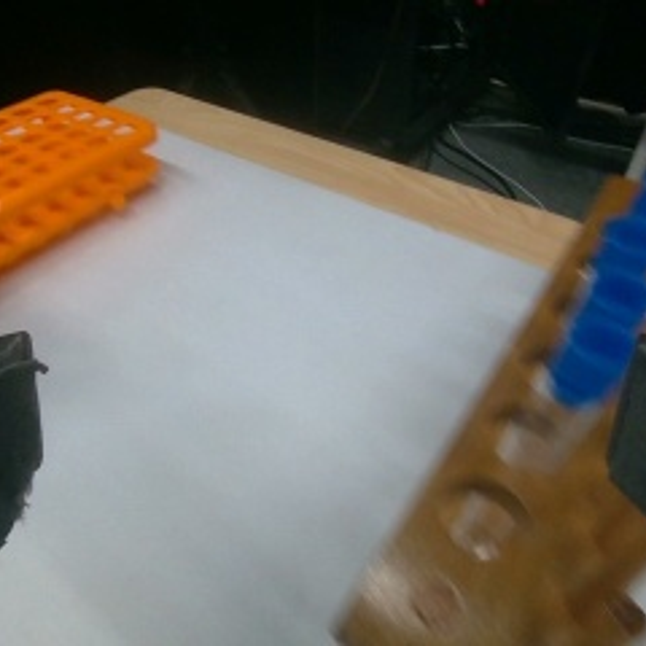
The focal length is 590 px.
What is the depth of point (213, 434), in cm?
27.3
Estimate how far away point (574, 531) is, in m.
0.144
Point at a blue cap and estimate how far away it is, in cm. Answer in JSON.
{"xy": [590, 359], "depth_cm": 13.2}
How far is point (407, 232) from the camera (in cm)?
38.3
